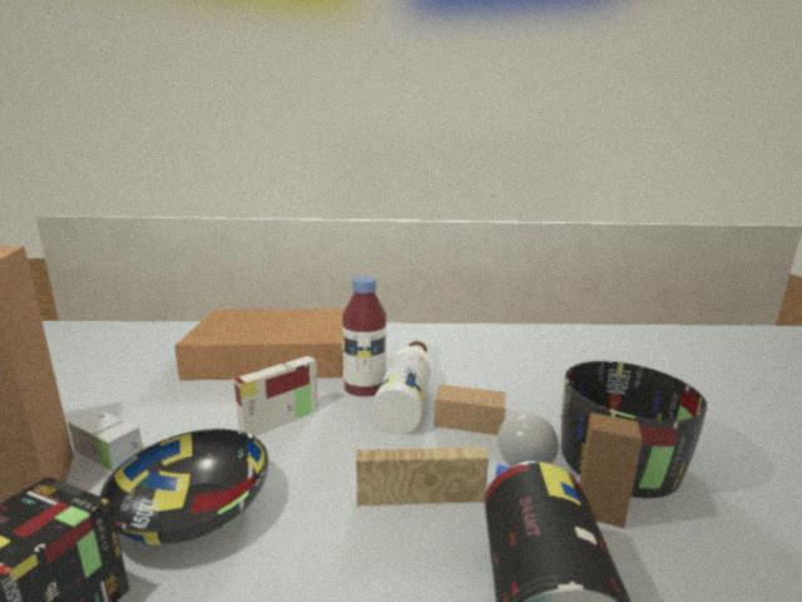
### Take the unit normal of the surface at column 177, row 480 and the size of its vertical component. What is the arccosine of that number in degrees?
27 deg

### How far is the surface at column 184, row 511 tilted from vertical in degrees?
90 deg

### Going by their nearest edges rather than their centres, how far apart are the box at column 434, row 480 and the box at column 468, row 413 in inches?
4in

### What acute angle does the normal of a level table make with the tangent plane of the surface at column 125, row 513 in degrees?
50 deg

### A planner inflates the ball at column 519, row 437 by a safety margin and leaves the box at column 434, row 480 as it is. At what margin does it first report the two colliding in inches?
1in

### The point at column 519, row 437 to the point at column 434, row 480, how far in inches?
3in

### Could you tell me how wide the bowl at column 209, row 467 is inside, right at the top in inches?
5in

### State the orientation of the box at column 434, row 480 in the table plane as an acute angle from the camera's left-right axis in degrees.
3 deg

